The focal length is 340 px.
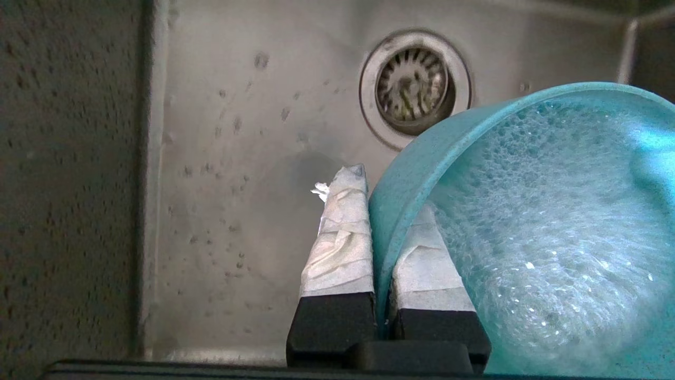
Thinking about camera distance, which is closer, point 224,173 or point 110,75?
point 110,75

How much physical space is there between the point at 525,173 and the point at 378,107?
208mm

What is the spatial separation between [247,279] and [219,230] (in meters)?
0.05

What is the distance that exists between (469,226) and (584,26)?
340 millimetres

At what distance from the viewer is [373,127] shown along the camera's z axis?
1.083ft

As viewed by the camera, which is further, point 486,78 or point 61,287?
point 486,78

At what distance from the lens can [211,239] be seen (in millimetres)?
312

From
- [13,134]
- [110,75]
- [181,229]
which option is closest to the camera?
[13,134]

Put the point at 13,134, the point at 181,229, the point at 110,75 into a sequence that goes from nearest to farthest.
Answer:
the point at 13,134 < the point at 110,75 < the point at 181,229

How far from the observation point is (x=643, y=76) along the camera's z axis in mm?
347

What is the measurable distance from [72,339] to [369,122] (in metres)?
0.27

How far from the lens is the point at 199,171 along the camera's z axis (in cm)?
30.2

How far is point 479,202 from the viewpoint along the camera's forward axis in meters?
0.14

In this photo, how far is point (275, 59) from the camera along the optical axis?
30.2 cm

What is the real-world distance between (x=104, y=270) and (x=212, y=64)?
181 mm

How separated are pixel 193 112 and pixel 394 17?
7.89 inches

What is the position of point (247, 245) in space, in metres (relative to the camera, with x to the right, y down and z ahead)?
(-0.087, 0.050, 0.320)

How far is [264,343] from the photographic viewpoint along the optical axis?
0.33 metres

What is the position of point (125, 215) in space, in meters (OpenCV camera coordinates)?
(-0.163, 0.018, 0.256)

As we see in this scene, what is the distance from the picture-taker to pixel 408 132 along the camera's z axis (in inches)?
13.39

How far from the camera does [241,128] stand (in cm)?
30.4

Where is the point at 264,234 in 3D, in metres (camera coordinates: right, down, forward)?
(-0.071, 0.039, 0.322)

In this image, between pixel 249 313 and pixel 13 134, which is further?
pixel 249 313
